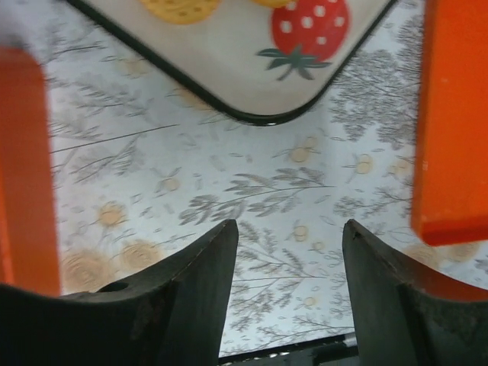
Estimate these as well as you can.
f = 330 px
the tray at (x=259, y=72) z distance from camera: 19.9 cm
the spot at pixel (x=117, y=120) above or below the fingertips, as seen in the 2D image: above
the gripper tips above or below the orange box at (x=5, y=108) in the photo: below
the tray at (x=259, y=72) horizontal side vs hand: left
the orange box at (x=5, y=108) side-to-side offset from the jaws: left 13.5 cm
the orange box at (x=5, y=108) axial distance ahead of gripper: 4.6 cm
